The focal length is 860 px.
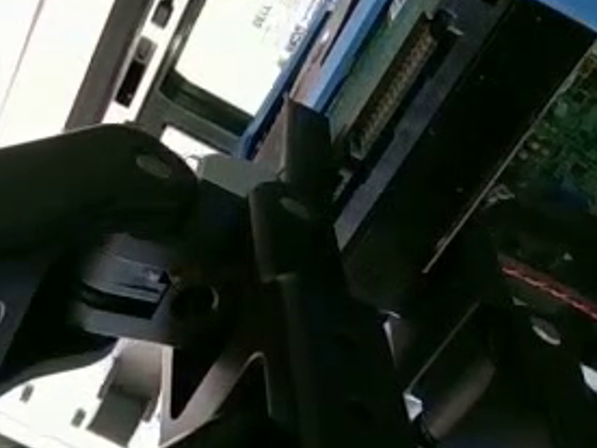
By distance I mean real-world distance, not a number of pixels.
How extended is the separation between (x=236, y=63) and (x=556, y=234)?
0.161m

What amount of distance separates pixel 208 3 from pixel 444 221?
0.183 m

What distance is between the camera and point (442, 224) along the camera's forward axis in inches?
5.26

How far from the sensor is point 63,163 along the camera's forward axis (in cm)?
10.3

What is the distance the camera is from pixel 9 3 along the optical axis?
466mm

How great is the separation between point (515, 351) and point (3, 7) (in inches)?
16.75

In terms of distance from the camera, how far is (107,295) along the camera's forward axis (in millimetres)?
106

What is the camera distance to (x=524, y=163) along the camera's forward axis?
1.494 ft

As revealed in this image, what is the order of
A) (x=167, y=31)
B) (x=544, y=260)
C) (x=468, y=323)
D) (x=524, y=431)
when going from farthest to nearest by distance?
(x=544, y=260), (x=167, y=31), (x=468, y=323), (x=524, y=431)

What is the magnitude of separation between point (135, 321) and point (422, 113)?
2.07 inches

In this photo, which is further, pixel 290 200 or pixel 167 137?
pixel 167 137

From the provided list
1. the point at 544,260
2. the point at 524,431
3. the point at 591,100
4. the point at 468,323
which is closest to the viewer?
the point at 524,431

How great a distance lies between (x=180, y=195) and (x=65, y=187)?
0.015 metres

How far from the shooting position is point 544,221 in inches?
14.77

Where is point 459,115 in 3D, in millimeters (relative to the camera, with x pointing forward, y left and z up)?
(127, -24, 16)

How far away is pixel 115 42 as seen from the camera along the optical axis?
29.0 centimetres

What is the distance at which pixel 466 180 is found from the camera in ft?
0.432

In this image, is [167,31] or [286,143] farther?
[167,31]

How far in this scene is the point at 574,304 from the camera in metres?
0.325

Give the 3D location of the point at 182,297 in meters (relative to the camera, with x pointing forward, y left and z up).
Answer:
(0.111, 0.015, -0.010)

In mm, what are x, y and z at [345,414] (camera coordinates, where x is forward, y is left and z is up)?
(80, -4, -18)

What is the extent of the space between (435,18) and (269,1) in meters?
0.170

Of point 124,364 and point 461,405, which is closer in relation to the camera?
point 461,405
